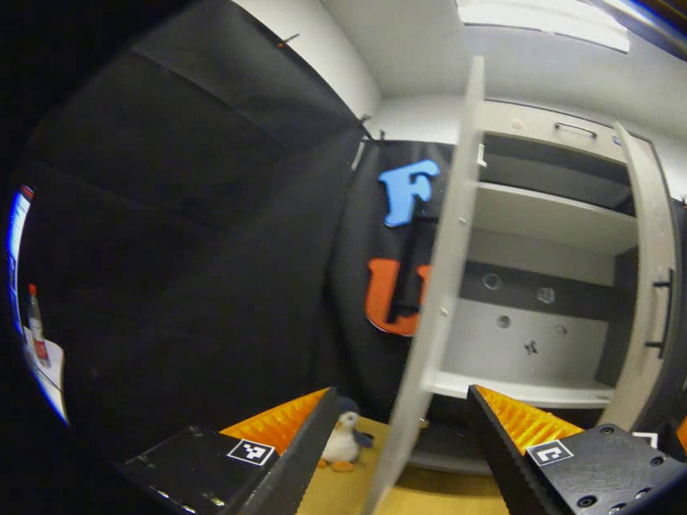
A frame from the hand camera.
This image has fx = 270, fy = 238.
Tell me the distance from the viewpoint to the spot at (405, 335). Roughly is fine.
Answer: 90 cm.
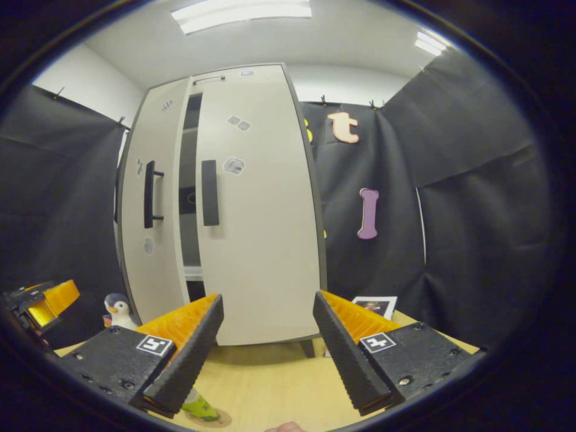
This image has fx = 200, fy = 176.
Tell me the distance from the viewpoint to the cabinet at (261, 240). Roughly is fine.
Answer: 39 cm.
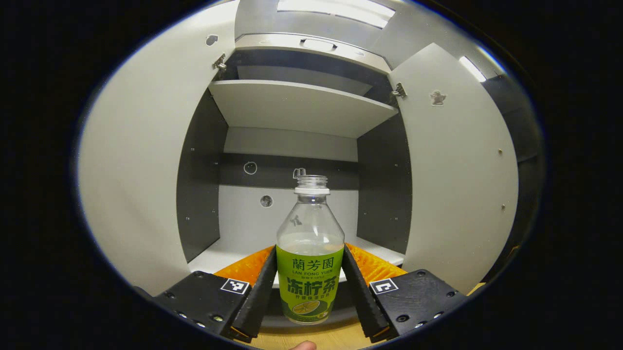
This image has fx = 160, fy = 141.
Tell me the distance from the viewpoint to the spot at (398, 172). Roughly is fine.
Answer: 35 cm.
